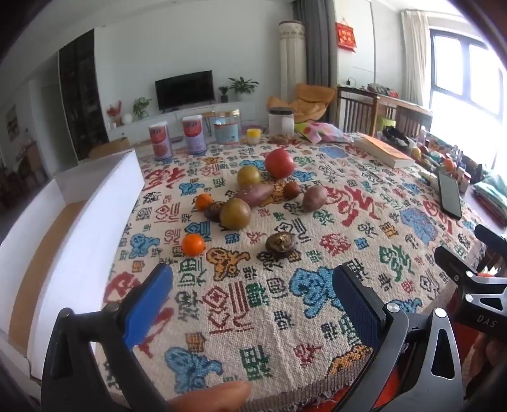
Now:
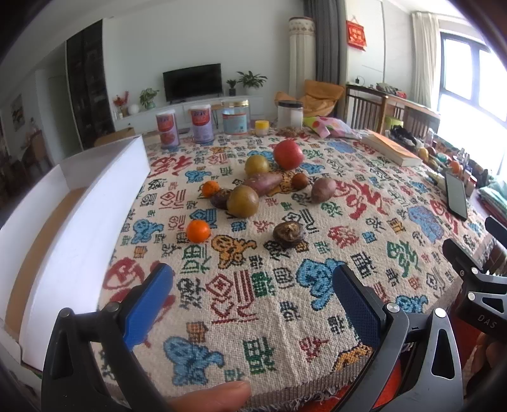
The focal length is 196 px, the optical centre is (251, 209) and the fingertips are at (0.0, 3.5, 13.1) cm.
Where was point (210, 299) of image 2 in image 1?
[207, 311]
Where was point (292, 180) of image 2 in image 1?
[283, 189]
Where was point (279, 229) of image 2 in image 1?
[271, 240]
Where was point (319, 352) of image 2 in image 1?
[313, 358]
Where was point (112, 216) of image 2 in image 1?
[110, 228]
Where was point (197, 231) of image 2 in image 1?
[192, 244]
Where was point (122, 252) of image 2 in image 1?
[120, 267]
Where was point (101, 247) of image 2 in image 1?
[100, 260]
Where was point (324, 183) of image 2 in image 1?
[315, 192]
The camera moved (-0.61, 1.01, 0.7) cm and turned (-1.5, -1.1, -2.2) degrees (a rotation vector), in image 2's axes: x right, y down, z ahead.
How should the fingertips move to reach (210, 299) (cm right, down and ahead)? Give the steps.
Match in image 1: (207, 311)
Lens distortion: too large to triangulate
Depth by eye ≈ 19.8 cm
Right of the camera ≈ -4.5 cm
Down from the camera ≈ 9.9 cm
From the fingertips = (right, down, depth) - fingertips = (-4.5, 9.9, 19.8) - (0.0, 3.5, 13.1) = (-4.5, 6.4, 6.7) cm
Would closing now pinch that exact spot? no
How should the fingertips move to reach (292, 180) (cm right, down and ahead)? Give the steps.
Match in image 1: (283, 189)
Lens distortion: small
Without the rotation = (283, 189) rotated by (1.5, 1.1, 2.2) degrees = (288, 185)
Shift in y = 185 - 180 = 5 px, too small to triangulate
Depth by eye ≈ 35.7 cm
Right of the camera ≈ 7.6 cm
Down from the camera ≈ -5.5 cm
From the fingertips = (right, down, depth) - fingertips = (7.6, -5.5, 35.7) - (0.0, 3.5, 13.1) = (7.6, -9.0, 22.6) cm
Would closing now pinch that exact spot? no
